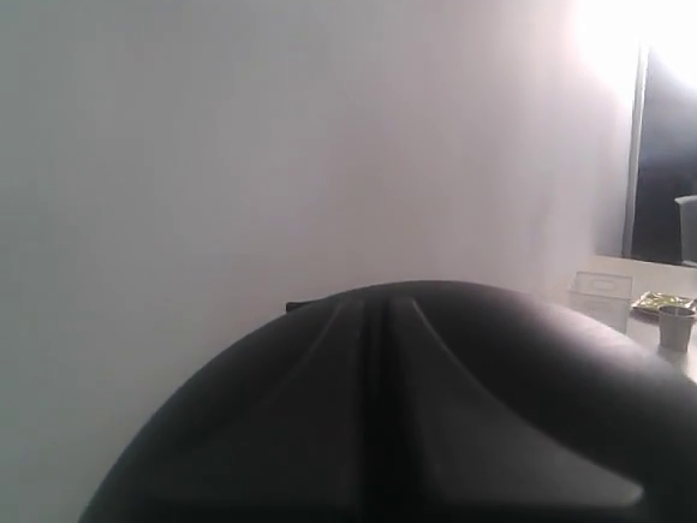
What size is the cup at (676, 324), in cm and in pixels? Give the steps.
Physical span ≈ 9.1 cm
Endpoints: (676, 307), (676, 350)
Span in pixels = 350 - 307 = 43 px
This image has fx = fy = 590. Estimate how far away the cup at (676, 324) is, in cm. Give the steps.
Depth = focal length * physical span / span in pixels = 590 * 9.1 / 43 = 124.9 cm
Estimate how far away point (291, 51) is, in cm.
64.4
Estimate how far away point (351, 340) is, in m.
0.096
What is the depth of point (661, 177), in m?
2.559
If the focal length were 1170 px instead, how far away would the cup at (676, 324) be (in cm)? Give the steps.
Depth = focal length * physical span / span in pixels = 1170 * 9.1 / 43 = 247.6 cm
